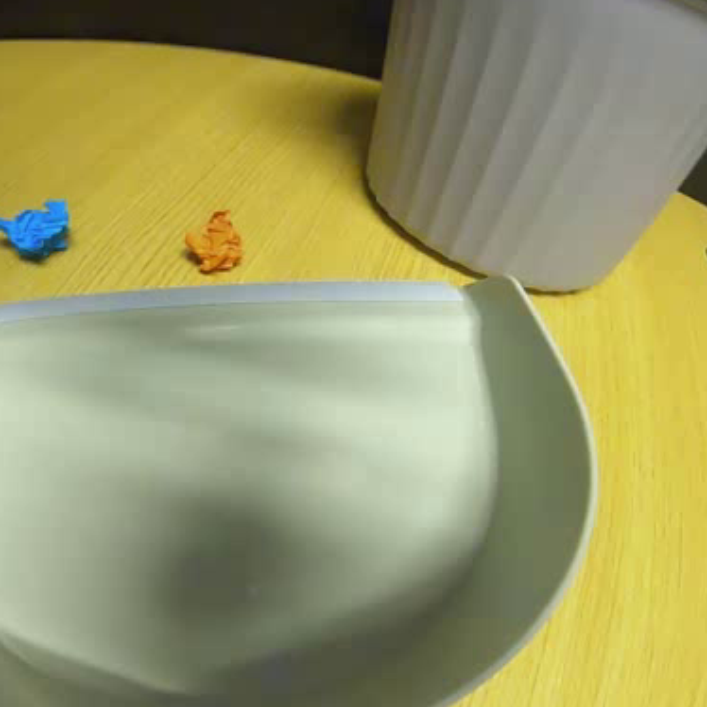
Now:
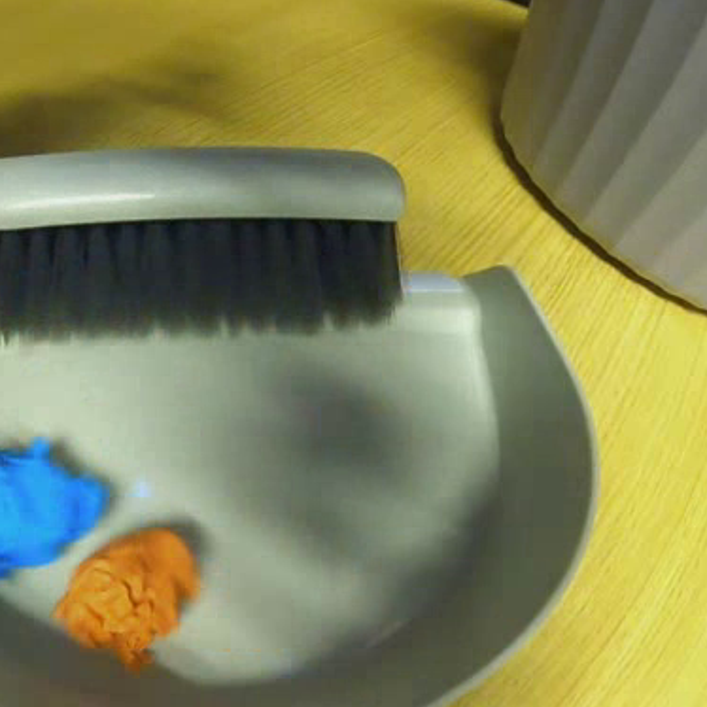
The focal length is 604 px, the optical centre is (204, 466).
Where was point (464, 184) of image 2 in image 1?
[358, 245]
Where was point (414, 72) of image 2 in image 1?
[294, 157]
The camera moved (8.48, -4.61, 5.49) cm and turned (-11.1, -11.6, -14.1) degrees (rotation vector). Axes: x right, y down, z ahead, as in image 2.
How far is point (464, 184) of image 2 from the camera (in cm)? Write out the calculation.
In image 1: (358, 245)
Lens distortion: too large to triangulate
Estimated depth: about 19.8 cm
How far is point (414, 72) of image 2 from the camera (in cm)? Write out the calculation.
In image 1: (294, 157)
Lens distortion: too large to triangulate
Estimated depth: about 22.8 cm
